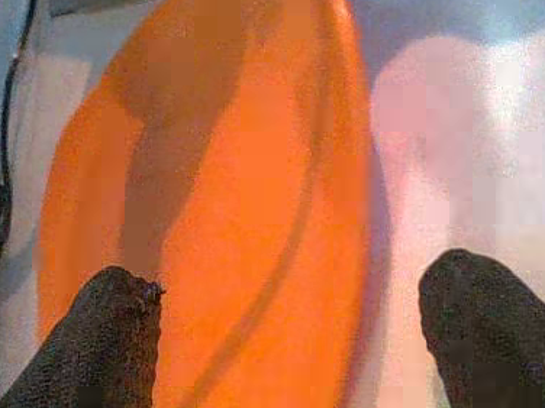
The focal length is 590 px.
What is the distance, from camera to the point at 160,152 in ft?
0.77

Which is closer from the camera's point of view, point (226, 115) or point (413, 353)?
point (413, 353)

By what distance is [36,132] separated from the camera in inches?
16.71

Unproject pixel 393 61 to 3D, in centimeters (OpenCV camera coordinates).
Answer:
(2.9, -3.4, 14.7)

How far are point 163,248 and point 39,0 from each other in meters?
0.35

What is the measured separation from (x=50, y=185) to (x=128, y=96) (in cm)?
8.3

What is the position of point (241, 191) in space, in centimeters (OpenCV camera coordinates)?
(-1.0, -0.3, 18.4)

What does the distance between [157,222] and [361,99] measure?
0.12 meters

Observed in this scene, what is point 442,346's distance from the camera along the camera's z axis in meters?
0.10

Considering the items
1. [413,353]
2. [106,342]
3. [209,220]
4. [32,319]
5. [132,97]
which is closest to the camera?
[106,342]

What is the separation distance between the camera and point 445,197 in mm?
127

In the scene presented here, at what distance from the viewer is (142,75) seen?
0.25m

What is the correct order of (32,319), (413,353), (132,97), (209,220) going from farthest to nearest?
(32,319) → (132,97) → (209,220) → (413,353)

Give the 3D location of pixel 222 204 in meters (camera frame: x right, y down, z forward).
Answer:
(-0.016, 0.001, 0.191)

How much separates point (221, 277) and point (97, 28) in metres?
0.23

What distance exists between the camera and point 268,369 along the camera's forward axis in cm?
15.0

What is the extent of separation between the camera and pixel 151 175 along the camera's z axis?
0.24 meters

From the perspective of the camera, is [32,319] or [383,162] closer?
[383,162]

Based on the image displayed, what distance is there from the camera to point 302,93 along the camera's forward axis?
0.527ft

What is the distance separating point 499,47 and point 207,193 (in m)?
0.11

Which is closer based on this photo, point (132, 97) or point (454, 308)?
point (454, 308)

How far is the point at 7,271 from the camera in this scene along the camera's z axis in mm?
426

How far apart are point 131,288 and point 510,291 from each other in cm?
5.6
